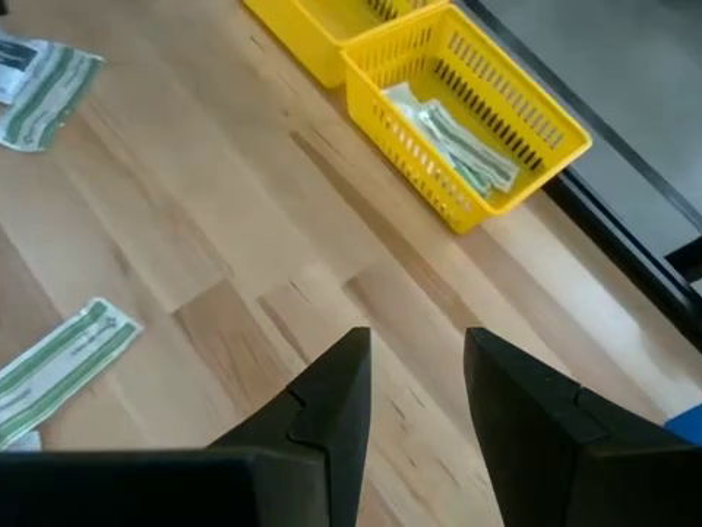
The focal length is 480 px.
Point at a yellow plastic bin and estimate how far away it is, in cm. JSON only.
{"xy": [465, 123], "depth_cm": 37.4}
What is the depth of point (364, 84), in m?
0.308
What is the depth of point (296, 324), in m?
0.282
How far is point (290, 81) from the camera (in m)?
0.360
